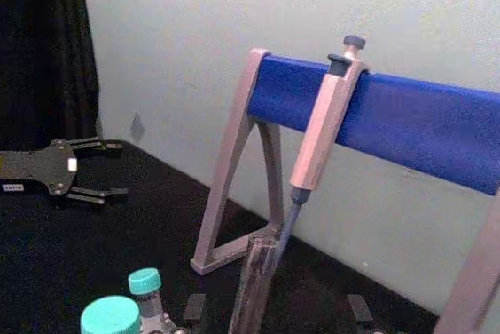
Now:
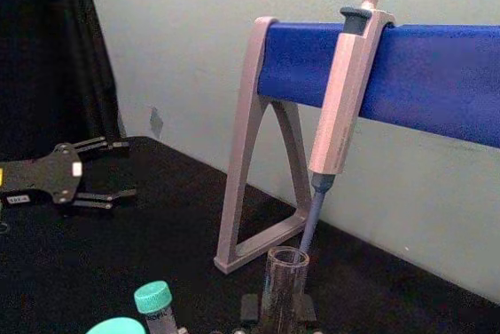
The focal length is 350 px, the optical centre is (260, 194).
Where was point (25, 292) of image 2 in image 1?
[1, 280]
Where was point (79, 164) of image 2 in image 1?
[74, 160]
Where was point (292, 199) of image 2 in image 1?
[265, 212]
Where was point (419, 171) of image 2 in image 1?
[381, 196]
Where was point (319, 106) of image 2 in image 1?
[302, 130]
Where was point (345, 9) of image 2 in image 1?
[332, 55]
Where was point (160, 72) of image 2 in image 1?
[147, 81]
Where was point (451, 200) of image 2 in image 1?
[406, 223]
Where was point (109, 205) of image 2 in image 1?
[101, 201]
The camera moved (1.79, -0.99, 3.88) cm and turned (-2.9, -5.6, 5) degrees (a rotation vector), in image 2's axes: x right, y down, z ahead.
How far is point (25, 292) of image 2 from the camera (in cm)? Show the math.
Match in image 1: (1, 280)
Lens distortion: small
Corrected for the turn = (1, 280) rotated by (2.9, 5.6, -5) degrees = (60, 276)
Parallax in x = 60 - 25 = 35 px
Pixels from centre = 60 - 260 = -200 px
Depth = (focal length * move right - pixels from centre * move ahead) / parallax = (350 * 1.79 - (-200) * 3.88) / 35 = (626.5 - (-776)) / 35 = 1402.5 / 35 = 40.1 cm
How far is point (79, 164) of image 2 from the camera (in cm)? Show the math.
Match in image 1: (74, 160)
Lens distortion: small
Corrected for the turn = (74, 160) rotated by (2.9, 5.6, -5) degrees = (112, 158)
Parallax in x = 112 - 79 = 33 px
Pixels from centre = 112 - 260 = -148 px
Depth = (focal length * move right - pixels from centre * move ahead) / parallax = (350 * 1.79 - (-148) * 3.88) / 33 = (626.5 - (-574.24)) / 33 = 1200.74 / 33 = 36.4 cm
